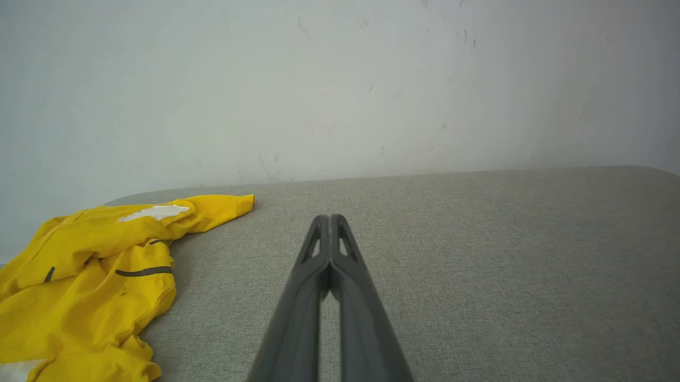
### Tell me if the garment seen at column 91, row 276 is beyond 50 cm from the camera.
Nope.

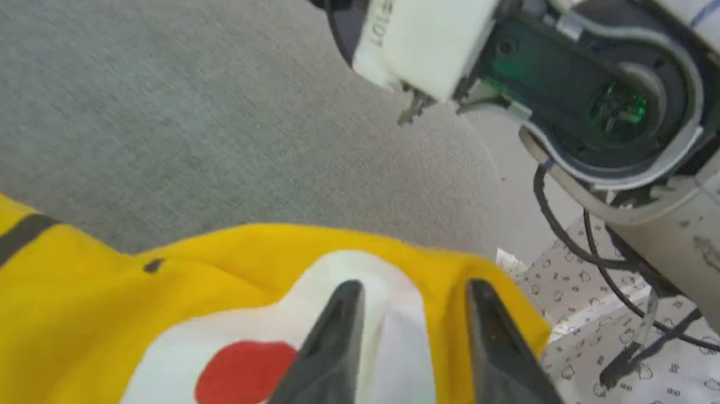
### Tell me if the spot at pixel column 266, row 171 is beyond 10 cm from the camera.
Yep.

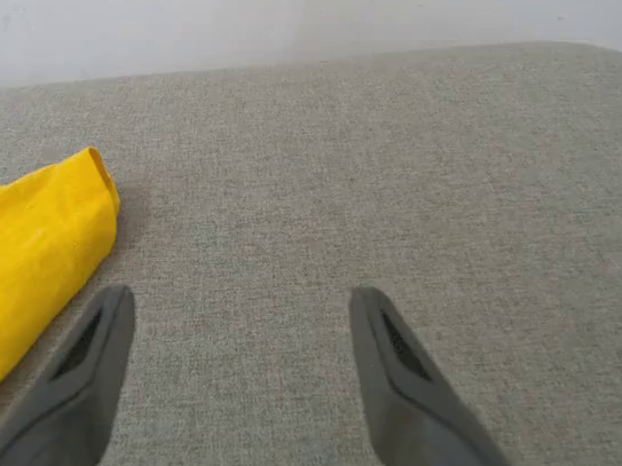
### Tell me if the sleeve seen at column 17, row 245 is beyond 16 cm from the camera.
Yep.

